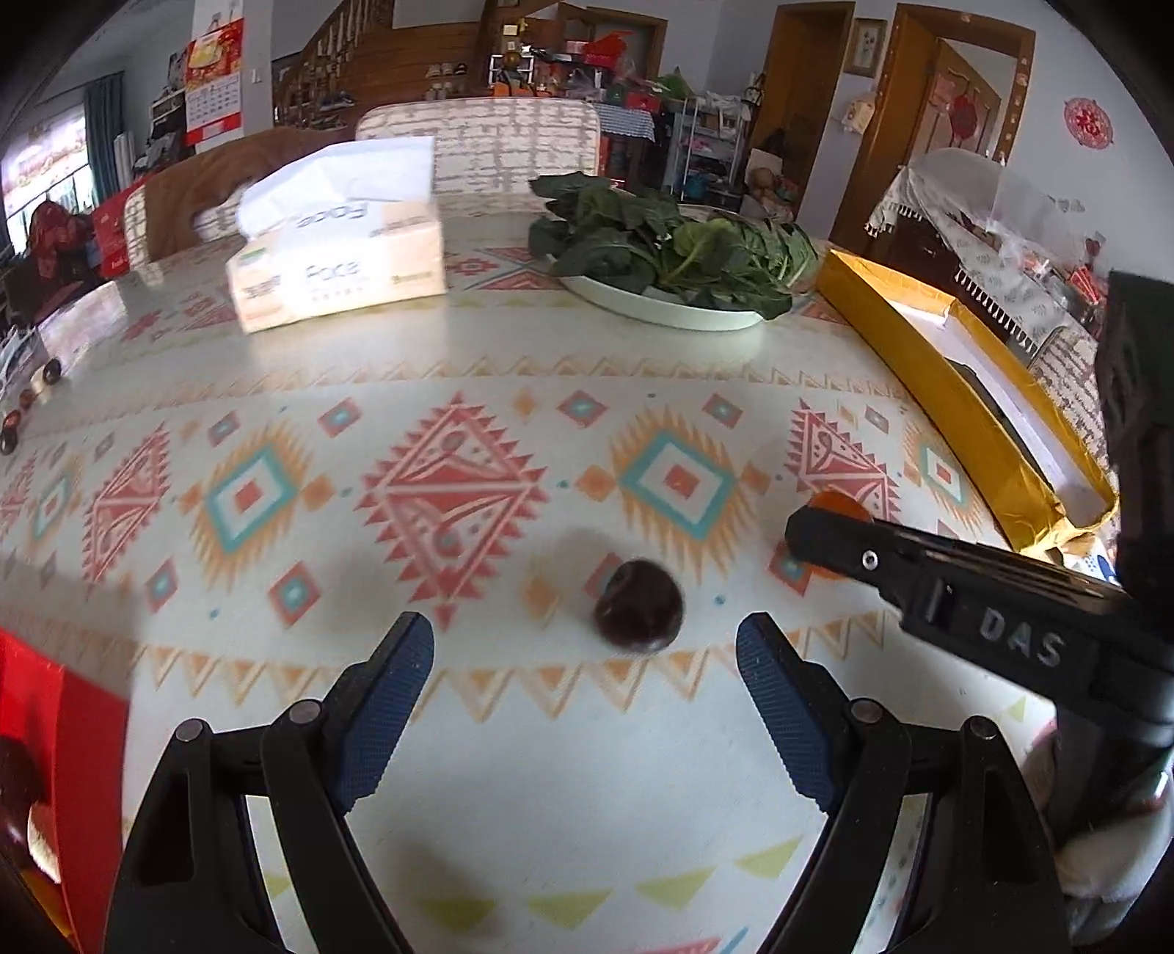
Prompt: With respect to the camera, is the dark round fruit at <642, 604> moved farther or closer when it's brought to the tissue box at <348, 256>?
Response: farther

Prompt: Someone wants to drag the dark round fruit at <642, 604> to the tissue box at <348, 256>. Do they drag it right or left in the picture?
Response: left

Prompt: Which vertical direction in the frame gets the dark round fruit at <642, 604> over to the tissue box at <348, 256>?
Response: up

